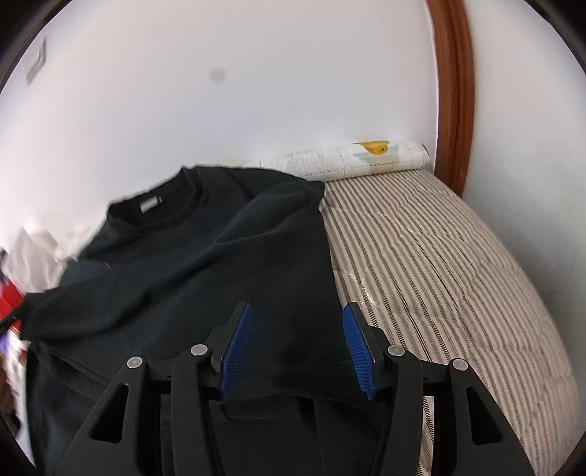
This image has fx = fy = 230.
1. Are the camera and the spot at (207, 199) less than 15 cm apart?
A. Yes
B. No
B.
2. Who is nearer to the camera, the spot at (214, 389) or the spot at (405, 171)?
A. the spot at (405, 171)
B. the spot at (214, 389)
B.
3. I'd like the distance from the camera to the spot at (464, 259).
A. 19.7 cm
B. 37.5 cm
A.
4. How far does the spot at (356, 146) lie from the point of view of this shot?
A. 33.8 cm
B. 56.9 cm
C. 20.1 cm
A.
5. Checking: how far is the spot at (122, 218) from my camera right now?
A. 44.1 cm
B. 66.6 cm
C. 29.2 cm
C.
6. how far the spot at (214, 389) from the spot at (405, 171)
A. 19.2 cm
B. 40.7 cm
B.
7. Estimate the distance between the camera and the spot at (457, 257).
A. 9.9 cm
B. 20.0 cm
B.
